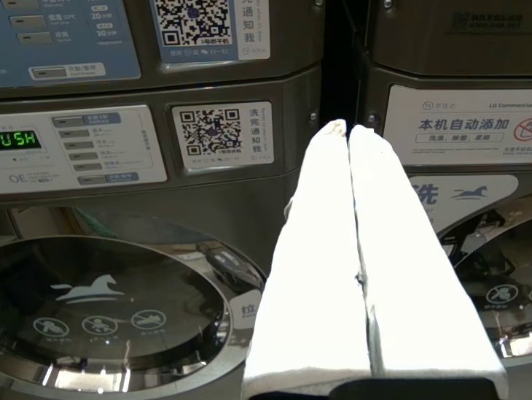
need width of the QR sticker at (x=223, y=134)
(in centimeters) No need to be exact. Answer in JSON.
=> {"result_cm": 10}
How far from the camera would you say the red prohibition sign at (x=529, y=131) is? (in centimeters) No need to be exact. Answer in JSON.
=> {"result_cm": 54}
